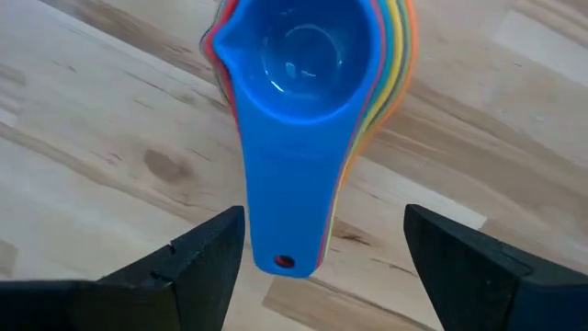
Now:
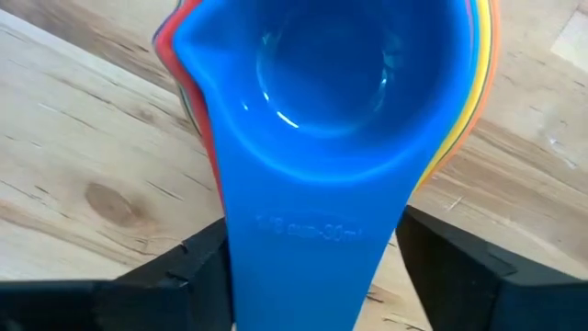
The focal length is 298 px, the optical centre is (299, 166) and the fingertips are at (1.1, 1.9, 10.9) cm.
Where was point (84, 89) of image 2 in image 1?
[144, 80]
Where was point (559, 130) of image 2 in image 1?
[503, 101]
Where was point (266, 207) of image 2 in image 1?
[268, 140]
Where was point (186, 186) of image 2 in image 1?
[217, 151]
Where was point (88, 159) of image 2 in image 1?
[146, 131]
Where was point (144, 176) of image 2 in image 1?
[186, 144]
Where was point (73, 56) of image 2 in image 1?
[138, 57]
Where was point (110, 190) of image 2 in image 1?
[162, 155]
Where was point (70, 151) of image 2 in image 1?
[134, 126]
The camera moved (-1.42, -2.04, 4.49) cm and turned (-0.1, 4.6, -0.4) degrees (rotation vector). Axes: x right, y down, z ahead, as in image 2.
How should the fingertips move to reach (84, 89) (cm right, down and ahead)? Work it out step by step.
In image 1: (144, 80)
Lens distortion: small
Corrected for the turn = (144, 80) rotated by (0.1, -4.6, 0.4) degrees = (113, 74)
Shift in x = 113 - 84 = 29 px
Pixels from centre = 113 - 299 = -186 px
Depth = (focal length * move right - pixels from centre * move ahead) / shift = (298 * (-1.42) - (-186) * 4.49) / 29 = (-423.16 - (-835.14)) / 29 = 411.98 / 29 = 14.2 cm
Right of the camera ~ -10.4 cm
Down from the camera ~ -3.7 cm
Offset = (right, down, depth) - fingertips = (-10.4, -3.7, 14.2) - (1.1, 1.9, 10.9) = (-11.5, -5.6, 3.3) cm
Between the fingers? no
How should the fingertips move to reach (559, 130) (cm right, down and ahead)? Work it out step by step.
In image 1: (503, 101)
Lens distortion: small
Corrected for the turn = (503, 101) rotated by (0.1, -4.6, 0.4) degrees = (470, 105)
Shift in x = 470 - 559 = -89 px
Pixels from centre = 470 - 299 = 171 px
Depth = (focal length * move right - pixels from centre * move ahead) / shift = (298 * (-1.42) - 171 * 4.49) / (-89) = (-423.16 - 767.79) / (-89) = -1190.95 / (-89) = 13.4 cm
Right of the camera = (x - centre x) * depth / focal length = (559 - 299) * 13.4 / 298 = 11.7 cm
Down from the camera = (y - centre y) * depth / focal length = (130 - 166) * 13.4 / 298 = -1.6 cm
Offset = (right, down, depth) - fingertips = (11.7, -1.6, 13.4) - (1.1, 1.9, 10.9) = (10.6, -3.5, 2.5) cm
Between the fingers? no
